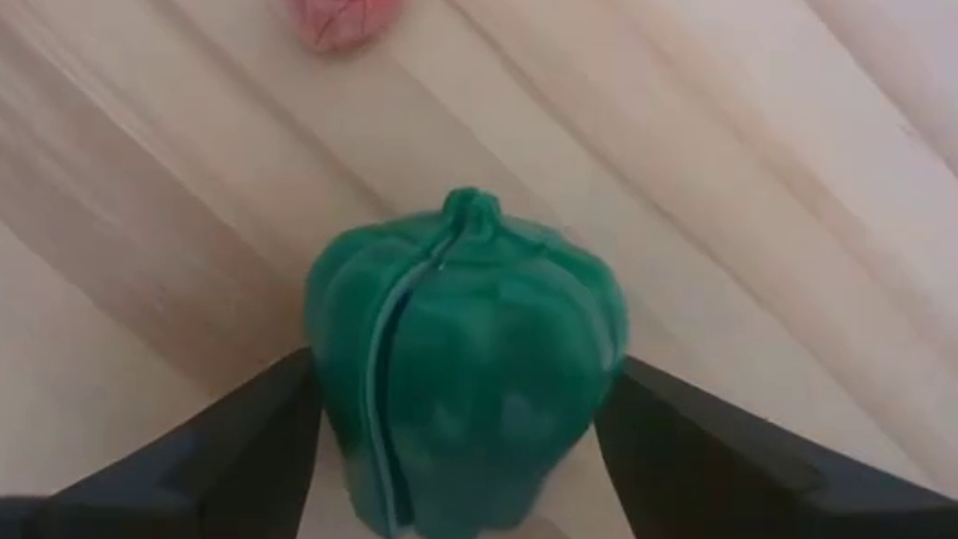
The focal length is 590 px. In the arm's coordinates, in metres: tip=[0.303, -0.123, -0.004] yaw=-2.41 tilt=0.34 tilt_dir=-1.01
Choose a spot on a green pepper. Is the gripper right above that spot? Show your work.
Green pepper: pixel (461, 388)
Spot straight below the gripper: (465, 365)
Offset right in the picture ≈ -0.005 m
Offset up in the picture ≈ 0.002 m
Picture right, in the arm's axes = (cos(yaw), sin(yaw)) = (cos(-2.41), sin(-2.41)) = (-0.744, -0.668)
Picture up, in the arm's axes = (-sin(yaw), cos(yaw)) = (0.668, -0.744)
Move = offset right × picture right + offset up × picture up = -0.005 × (-0.744, -0.668) + 0.002 × (0.668, -0.744) = (0.005, 0.002) m
Target = tip + move = (0.303, -0.123) + (0.005, 0.002) = (0.308, -0.121) m
Distance to move = √(0.005² + 0.002²) = 0.005 m
Lined up (within 0.02 m)? 0.005 < 0.02, so yes
